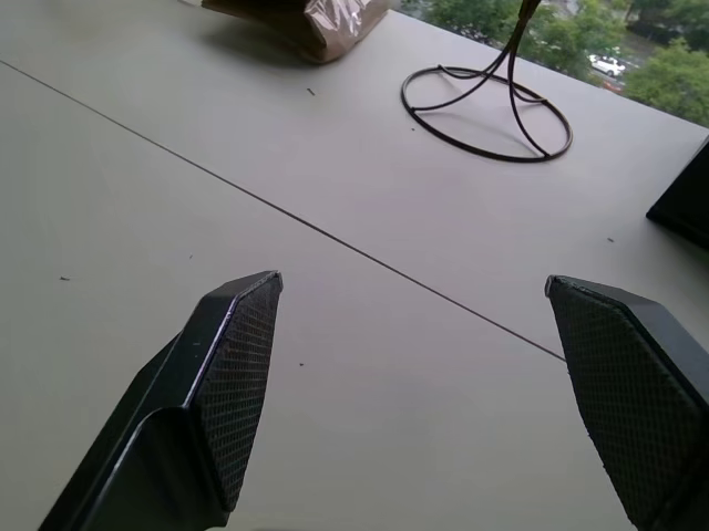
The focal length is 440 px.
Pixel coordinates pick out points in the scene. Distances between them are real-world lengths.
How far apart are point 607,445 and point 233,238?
7.66 inches

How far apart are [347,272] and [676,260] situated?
218mm

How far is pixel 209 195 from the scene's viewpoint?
250 millimetres

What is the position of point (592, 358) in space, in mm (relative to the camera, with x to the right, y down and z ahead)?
(46, 18, 83)

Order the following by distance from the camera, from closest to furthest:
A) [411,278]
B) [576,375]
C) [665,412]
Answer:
[665,412], [576,375], [411,278]

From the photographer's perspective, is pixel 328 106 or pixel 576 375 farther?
pixel 328 106

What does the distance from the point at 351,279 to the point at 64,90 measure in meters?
0.247

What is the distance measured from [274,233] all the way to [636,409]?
0.195 meters

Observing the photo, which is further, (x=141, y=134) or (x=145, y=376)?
(x=141, y=134)

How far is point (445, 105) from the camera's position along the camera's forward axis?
37.0 centimetres

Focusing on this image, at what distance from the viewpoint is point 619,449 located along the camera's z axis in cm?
7.3

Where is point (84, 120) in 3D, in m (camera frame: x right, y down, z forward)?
(-0.171, -0.094, 0.280)

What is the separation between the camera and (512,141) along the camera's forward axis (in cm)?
35.1

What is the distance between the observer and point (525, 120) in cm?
38.2

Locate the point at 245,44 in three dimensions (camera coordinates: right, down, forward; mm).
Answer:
(-95, -202, 396)

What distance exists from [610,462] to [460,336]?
0.135m

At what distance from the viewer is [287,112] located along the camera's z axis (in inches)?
12.85

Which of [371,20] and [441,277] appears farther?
[371,20]

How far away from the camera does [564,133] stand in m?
0.378

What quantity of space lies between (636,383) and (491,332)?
0.149 metres

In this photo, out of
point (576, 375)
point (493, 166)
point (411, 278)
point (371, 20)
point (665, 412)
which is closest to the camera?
point (665, 412)

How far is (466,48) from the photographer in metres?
0.476

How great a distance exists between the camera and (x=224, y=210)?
0.799 ft
